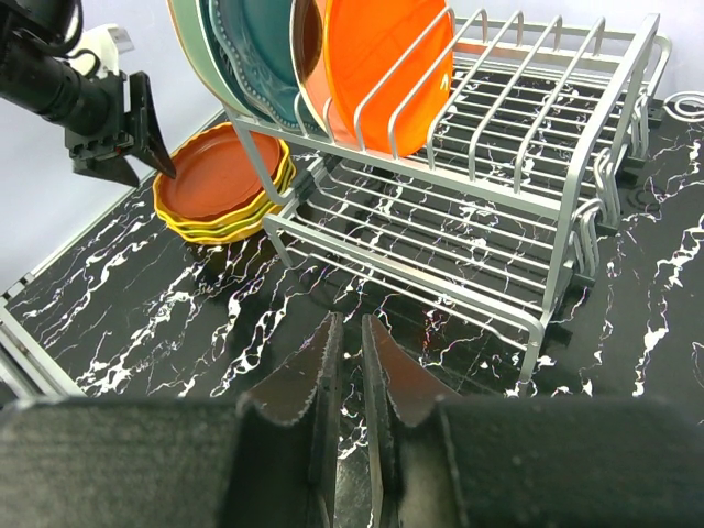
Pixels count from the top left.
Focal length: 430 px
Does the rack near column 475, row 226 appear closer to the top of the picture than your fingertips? Yes.
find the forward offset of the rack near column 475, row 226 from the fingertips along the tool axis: The rack: 280 millimetres.
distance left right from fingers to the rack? From here, 142 millimetres to the right.
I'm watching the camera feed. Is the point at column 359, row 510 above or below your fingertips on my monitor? In the shot, the point at column 359, row 510 is below the fingertips.
